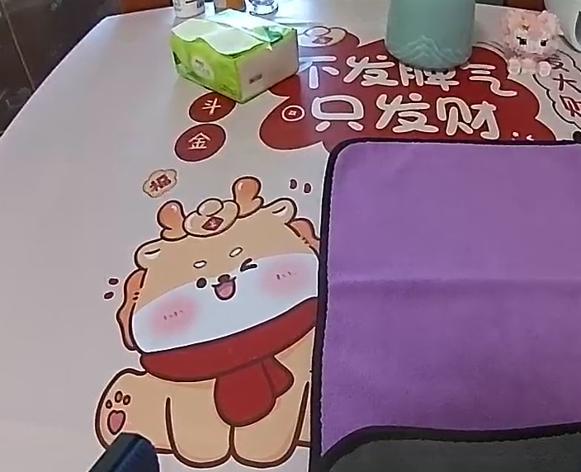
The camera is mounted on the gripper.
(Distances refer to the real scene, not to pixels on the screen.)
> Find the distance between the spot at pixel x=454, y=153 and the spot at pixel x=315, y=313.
9.0 in
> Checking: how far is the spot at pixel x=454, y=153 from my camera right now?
19.3 in
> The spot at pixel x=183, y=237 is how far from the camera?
17.9 in
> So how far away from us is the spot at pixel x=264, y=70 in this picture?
22.7 in
